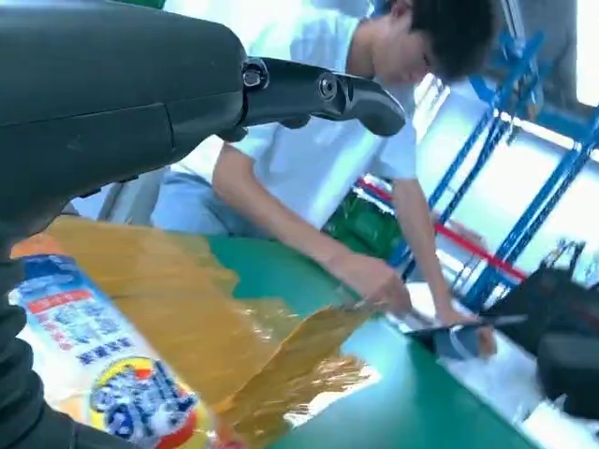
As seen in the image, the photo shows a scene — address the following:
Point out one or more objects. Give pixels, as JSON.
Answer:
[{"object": "label", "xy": [109, 375]}]

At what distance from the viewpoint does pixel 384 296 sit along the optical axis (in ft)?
2.37

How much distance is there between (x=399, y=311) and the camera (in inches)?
29.44

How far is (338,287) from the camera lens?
70.3 cm

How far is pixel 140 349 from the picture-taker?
0.731ft

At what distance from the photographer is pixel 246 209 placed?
0.77 meters

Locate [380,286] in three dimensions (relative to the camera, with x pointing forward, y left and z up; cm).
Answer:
(71.5, -14.4, -11.1)

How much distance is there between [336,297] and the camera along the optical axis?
65.7cm

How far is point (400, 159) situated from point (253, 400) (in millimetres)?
794

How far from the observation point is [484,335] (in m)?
0.86

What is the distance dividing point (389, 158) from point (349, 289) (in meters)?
0.41

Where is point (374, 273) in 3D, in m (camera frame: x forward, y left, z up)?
(0.724, -0.135, -0.088)

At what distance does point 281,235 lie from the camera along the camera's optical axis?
2.491 ft
